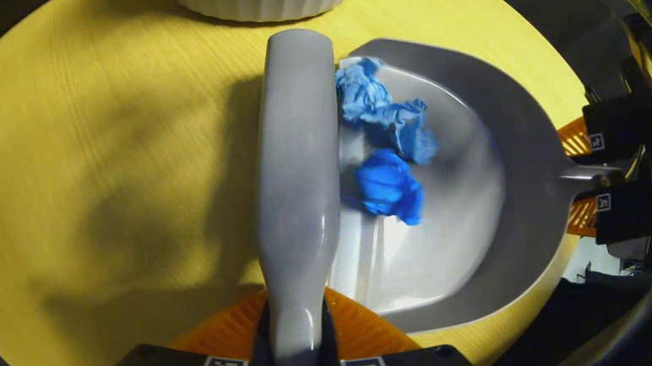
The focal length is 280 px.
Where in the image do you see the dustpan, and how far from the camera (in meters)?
[474, 198], 0.182 meters

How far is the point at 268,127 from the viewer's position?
0.327 feet

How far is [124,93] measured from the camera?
143mm

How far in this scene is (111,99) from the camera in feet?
0.461

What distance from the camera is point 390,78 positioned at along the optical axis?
177 millimetres

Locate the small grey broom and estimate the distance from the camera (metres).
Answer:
(297,164), 0.096 metres

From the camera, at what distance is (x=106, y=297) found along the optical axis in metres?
0.124

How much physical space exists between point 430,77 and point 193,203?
0.194m

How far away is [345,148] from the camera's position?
16.4 cm

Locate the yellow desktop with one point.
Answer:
(95, 139)

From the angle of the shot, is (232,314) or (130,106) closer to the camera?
(232,314)

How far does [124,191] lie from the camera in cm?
13.8

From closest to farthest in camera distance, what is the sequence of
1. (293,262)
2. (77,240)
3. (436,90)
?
(293,262)
(77,240)
(436,90)

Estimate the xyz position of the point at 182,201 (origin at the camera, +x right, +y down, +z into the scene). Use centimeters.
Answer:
(-8.5, 1.4, 14.5)

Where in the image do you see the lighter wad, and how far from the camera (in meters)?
(383, 105), 0.154 meters

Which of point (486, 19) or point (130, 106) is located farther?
point (486, 19)

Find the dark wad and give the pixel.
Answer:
(388,186)

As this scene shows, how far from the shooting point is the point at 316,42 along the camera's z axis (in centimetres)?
11.1

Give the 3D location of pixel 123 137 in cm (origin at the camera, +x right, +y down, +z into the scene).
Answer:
(-13.4, -3.3, 14.1)

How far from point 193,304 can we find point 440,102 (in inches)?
9.17

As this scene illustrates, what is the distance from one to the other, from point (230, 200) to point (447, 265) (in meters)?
0.154

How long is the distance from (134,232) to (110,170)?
0.050 meters
